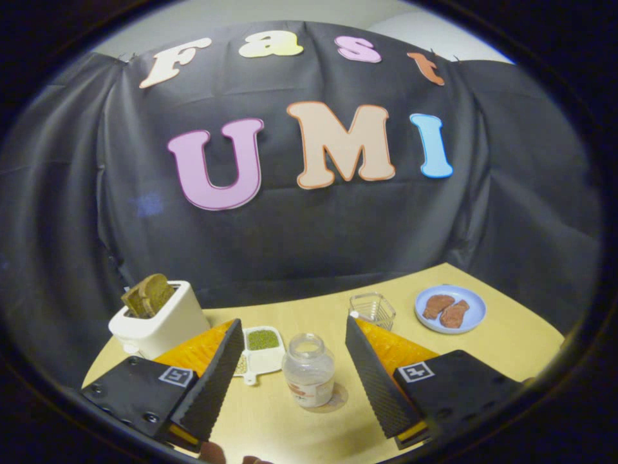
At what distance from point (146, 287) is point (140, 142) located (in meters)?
0.538

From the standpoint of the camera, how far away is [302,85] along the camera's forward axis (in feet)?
1.720

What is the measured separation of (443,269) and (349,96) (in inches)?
31.60

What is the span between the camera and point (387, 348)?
3.64 inches

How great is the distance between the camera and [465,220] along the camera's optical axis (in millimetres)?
793

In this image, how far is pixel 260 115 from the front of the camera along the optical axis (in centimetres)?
53.1

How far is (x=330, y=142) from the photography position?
60.1cm

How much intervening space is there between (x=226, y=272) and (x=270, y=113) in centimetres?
59.6

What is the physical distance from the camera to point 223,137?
52.9 cm

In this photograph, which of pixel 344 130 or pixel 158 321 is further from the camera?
pixel 344 130

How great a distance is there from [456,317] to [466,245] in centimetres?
59.5

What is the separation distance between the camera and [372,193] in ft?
2.230

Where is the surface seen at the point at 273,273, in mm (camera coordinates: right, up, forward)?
(-116, -158, 683)

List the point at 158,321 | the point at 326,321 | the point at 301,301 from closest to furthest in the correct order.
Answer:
the point at 158,321
the point at 326,321
the point at 301,301

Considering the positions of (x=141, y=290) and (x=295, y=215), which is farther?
(x=295, y=215)

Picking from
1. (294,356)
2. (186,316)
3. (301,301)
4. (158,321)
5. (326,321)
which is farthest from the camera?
(301,301)

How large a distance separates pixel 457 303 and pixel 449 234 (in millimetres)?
441

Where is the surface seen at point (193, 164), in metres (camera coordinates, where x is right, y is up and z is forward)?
(-0.337, 0.235, 0.528)

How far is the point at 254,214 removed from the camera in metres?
0.618

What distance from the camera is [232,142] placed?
53.9 centimetres

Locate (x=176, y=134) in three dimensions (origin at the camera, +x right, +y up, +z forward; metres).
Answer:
(-0.399, 0.349, 0.485)

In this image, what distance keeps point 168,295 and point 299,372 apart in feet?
1.087

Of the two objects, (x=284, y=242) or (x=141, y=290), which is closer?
(x=141, y=290)
